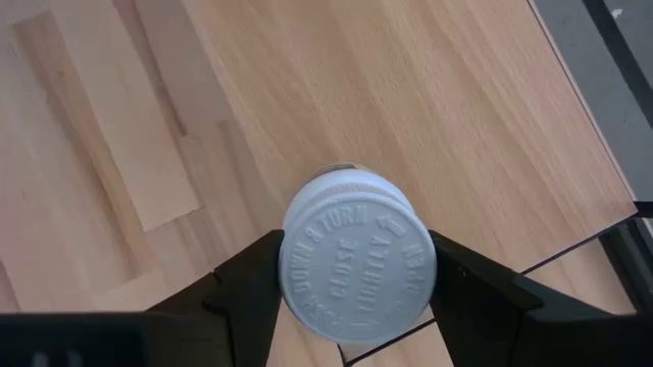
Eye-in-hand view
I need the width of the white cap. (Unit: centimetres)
4.2 cm.
